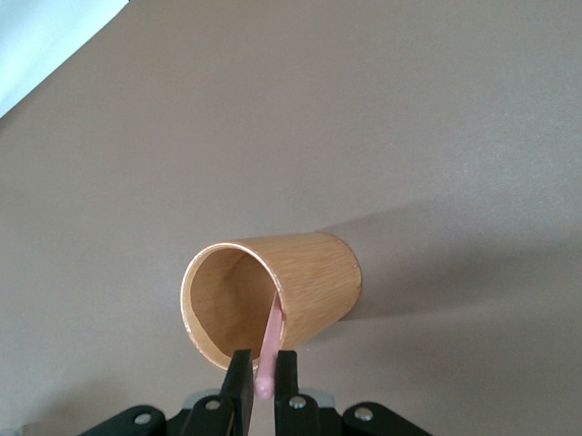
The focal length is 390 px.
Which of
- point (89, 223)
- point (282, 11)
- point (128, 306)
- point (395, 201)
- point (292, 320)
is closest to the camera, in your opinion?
point (292, 320)

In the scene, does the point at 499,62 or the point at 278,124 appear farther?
the point at 278,124

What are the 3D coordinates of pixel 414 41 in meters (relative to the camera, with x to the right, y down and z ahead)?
(0.097, -0.138, 0.311)

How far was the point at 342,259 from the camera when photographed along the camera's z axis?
1.032 feet

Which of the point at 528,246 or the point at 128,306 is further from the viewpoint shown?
the point at 128,306

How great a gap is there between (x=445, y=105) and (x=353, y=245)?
0.432 ft

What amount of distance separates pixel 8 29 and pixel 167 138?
369mm

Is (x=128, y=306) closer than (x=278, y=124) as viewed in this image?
No

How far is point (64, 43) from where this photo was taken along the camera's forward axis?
52.0cm

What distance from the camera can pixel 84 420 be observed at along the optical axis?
50.9 centimetres

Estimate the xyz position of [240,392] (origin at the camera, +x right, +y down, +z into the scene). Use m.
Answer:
(-0.017, 0.058, 0.128)

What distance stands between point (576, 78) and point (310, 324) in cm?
24.1

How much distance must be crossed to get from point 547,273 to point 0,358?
2.432ft

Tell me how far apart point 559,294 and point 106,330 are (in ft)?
1.57

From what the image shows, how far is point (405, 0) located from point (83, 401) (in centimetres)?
58.8

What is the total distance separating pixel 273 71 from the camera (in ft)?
1.21

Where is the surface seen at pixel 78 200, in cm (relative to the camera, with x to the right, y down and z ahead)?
(-27.6, -2.2, 50.7)

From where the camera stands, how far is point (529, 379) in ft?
0.90

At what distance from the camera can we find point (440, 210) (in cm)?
30.4

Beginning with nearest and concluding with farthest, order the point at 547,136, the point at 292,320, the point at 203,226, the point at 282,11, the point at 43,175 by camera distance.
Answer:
the point at 292,320
the point at 547,136
the point at 282,11
the point at 203,226
the point at 43,175

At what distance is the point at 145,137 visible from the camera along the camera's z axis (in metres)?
0.45

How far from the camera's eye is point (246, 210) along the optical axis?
38.6 cm

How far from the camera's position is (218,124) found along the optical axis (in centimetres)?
40.0
